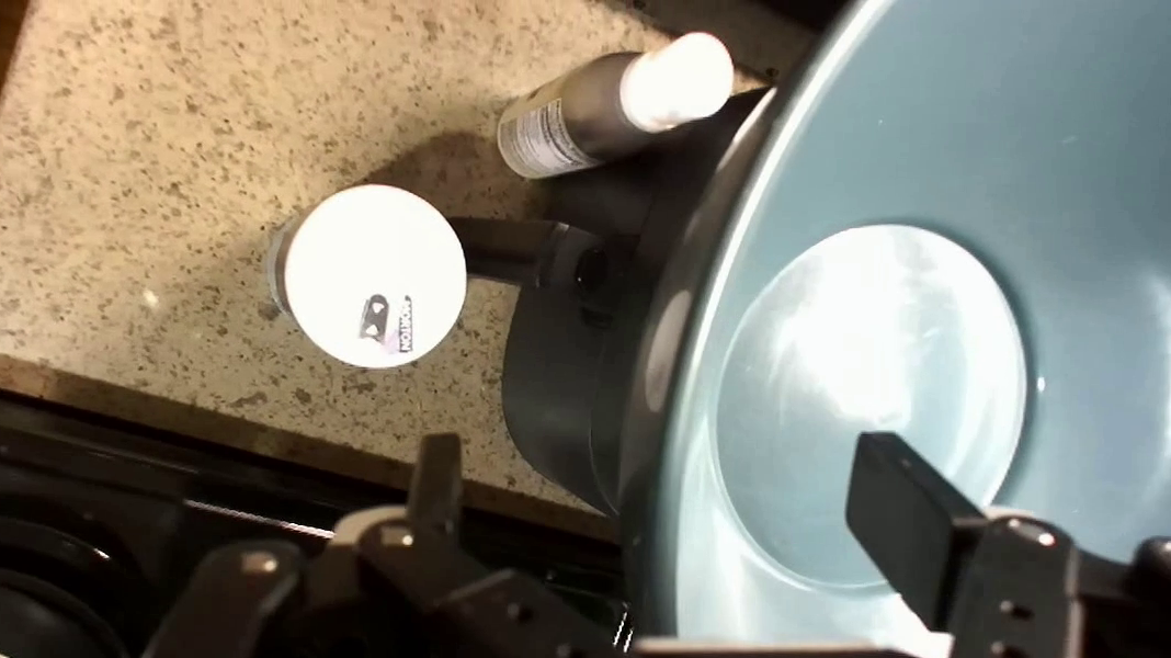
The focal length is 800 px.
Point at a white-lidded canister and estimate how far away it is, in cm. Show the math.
Pixel: (365, 259)
Opposite edges: (313, 208), (436, 343)
Span in the image = √((436 - 313)² + (343 - 208)²) = 183 px
Real span ≈ 8.4 cm
Distance = focal length · real span / span in the image = 800 · 8.4 / 183 = 36.7 cm
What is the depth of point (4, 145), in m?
0.437
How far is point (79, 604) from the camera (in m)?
0.426
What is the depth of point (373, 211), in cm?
37.0
